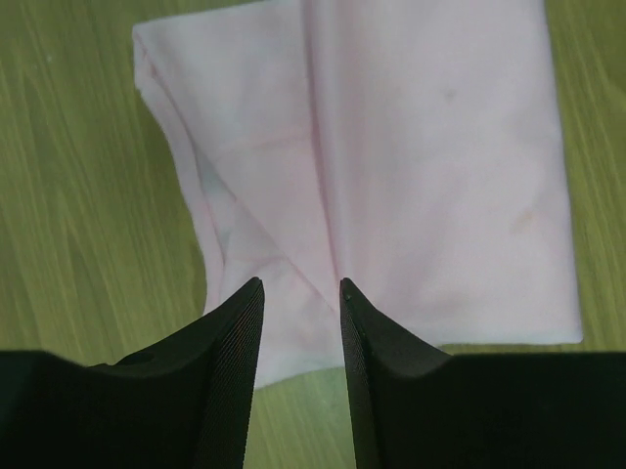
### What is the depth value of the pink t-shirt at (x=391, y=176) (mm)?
229 millimeters

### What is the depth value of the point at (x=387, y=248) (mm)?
237 millimeters

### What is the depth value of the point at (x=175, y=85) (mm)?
255 millimeters

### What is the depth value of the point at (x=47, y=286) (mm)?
264 millimeters

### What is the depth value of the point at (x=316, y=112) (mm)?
254 millimeters

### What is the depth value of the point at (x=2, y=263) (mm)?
264 millimeters

